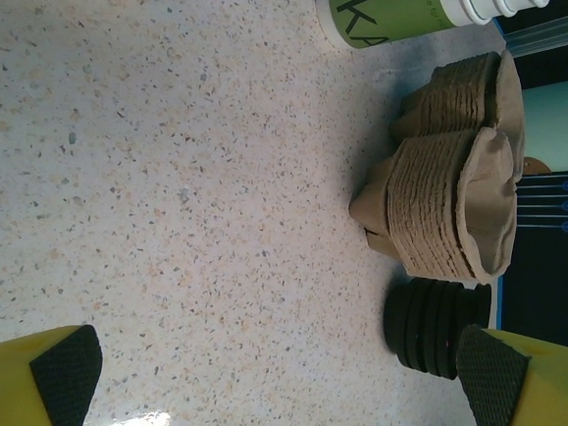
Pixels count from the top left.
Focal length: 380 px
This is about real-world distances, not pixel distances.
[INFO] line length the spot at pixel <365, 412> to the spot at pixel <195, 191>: 0.268 m
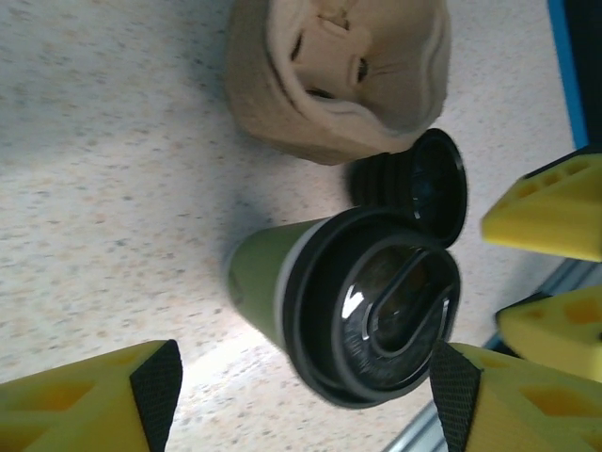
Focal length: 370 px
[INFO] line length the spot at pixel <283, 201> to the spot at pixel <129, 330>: 0.130 m
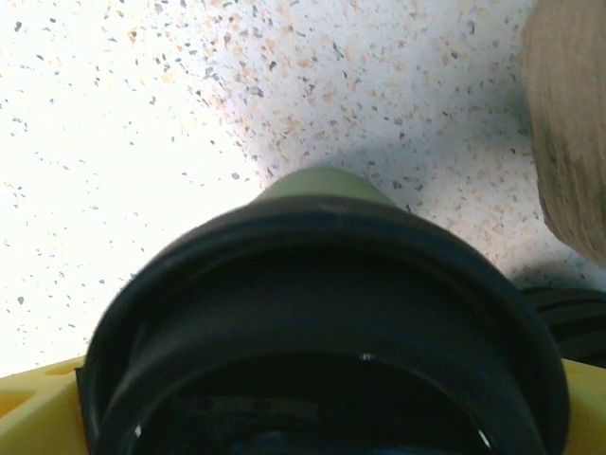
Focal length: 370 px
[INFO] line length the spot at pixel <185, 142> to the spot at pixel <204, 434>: 0.130 m
